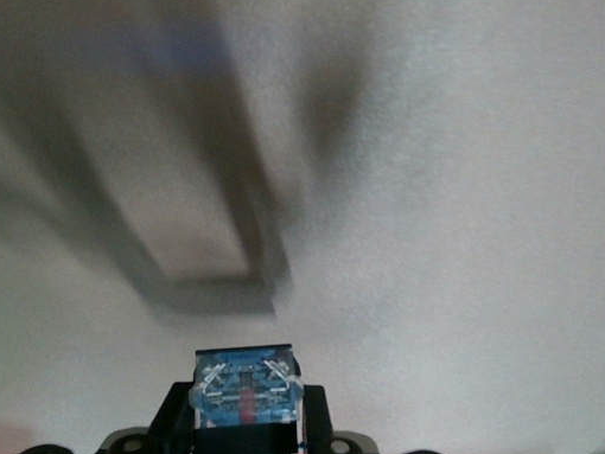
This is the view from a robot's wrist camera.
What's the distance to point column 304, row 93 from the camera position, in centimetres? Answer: It's about 11.2 cm away.
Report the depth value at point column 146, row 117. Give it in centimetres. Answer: It's roughly 11.3 cm from the lens.
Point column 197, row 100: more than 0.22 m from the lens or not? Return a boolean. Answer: false
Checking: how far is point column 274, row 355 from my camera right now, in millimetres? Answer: Estimated at 151 mm.
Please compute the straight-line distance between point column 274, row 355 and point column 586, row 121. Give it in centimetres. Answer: Looks like 11.2 cm.
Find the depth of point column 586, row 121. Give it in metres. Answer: Around 0.126 m.
